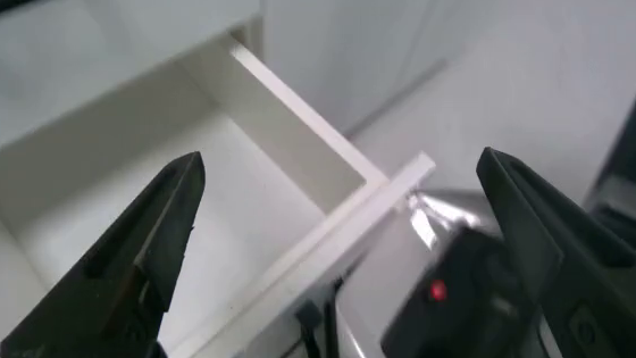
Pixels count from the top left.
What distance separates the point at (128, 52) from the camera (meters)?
around 0.287 metres
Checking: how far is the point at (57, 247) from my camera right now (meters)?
around 0.415 metres
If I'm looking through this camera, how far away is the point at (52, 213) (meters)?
around 0.433 metres
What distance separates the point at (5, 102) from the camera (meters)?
around 0.247 metres
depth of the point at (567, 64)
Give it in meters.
around 1.156 metres
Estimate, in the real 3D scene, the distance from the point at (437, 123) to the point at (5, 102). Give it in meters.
around 0.977 metres
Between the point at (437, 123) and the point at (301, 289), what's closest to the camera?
the point at (301, 289)
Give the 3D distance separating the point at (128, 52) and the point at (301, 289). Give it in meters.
around 0.222 metres
